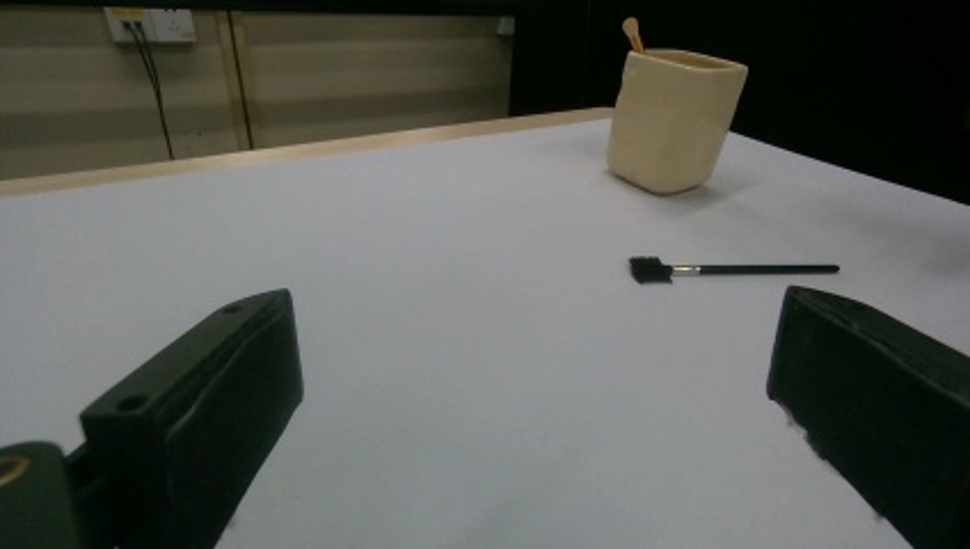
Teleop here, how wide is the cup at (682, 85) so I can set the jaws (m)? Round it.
around 0.10 m
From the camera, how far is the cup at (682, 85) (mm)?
around 394 mm
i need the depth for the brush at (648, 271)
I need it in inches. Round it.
around 13 in
